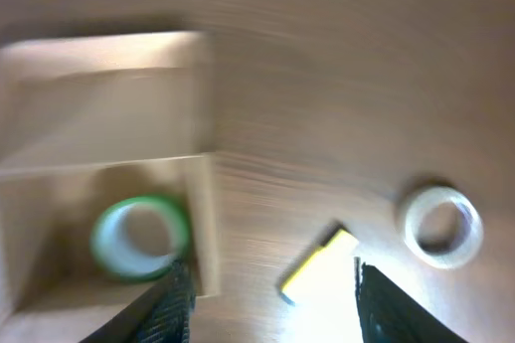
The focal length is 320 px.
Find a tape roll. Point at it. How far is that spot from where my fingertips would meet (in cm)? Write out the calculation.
Where the fingertips would meet: pixel (275, 281), depth ≈ 9.5 cm
Tape roll: pixel (430, 198), depth ≈ 41.2 cm
Forward = object depth - fingertip depth = 41.2 - 9.5 = 31.7 cm
Right of the fingertips ≈ 19.9 cm
Down from the fingertips ≈ 1.0 cm
Straight-line distance = √(forward² + right² + down²) = √(31.7² + 19.9² + 1.0²) = 37.4 cm
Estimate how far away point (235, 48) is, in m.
0.380
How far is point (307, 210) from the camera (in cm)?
40.2
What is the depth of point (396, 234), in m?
0.413
